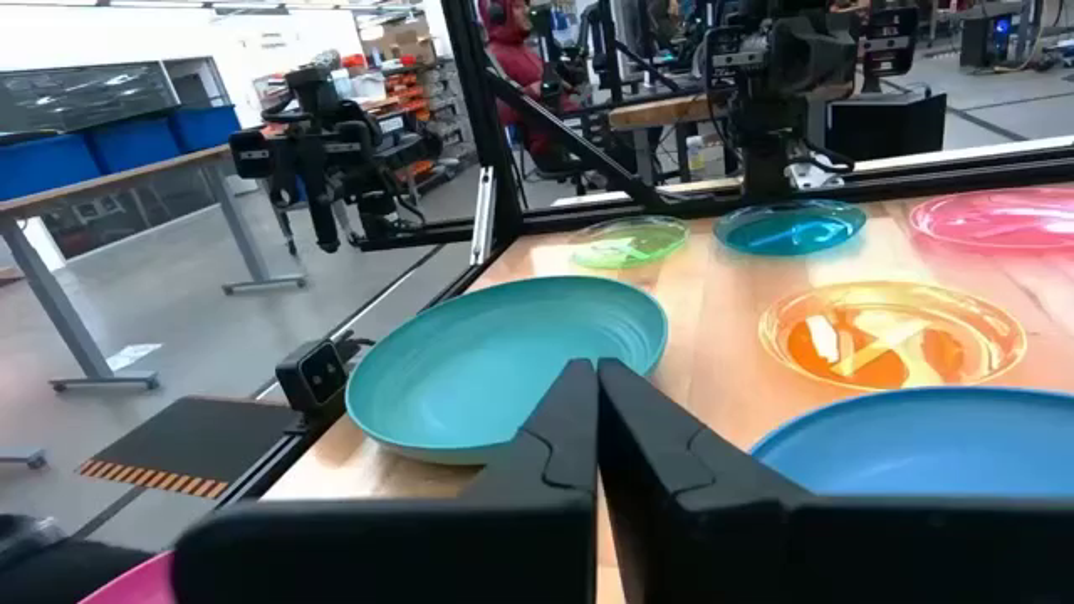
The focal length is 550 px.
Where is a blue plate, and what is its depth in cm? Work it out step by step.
Location: (448, 385)
Endpoints: (368, 434), (634, 288)
Apparent span = sqrt((634 - 368)**2 + (434 - 288)**2) = 303 px
Actual span ~ 25.0 cm
Distance = focal length * actual span / apparent span = 550 * 25.0 / 303 = 45.4 cm
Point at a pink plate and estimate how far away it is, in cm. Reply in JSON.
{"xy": [1009, 218], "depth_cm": 52.0}
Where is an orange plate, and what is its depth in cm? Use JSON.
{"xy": [875, 334], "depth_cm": 39.7}
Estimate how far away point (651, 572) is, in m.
0.068
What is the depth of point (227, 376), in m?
2.389
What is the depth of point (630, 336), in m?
0.448
